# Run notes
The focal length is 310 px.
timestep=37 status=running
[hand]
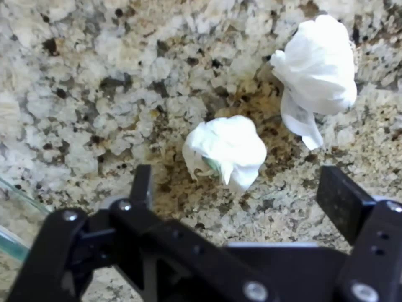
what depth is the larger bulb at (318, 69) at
Looks like 167 mm.
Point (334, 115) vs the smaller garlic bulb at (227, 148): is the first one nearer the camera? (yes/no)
no
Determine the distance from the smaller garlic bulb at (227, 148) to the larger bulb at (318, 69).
It's about 64 mm.
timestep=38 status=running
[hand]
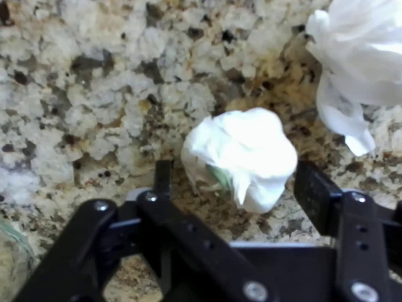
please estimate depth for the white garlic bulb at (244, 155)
Approximately 129 mm.
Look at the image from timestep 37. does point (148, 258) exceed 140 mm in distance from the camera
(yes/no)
no
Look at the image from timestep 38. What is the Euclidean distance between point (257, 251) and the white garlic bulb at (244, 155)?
Straight line: 45 mm.
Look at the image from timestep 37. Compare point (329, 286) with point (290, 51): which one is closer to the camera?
That would be point (329, 286).
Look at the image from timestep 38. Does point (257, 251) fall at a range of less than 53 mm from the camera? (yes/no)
no
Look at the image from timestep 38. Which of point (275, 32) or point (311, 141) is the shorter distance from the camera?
I'd say point (275, 32).
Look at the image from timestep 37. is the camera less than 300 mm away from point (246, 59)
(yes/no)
yes
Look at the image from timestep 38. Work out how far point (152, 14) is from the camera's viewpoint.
The camera is 137 mm from point (152, 14).
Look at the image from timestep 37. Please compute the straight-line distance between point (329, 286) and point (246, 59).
It's about 150 mm.
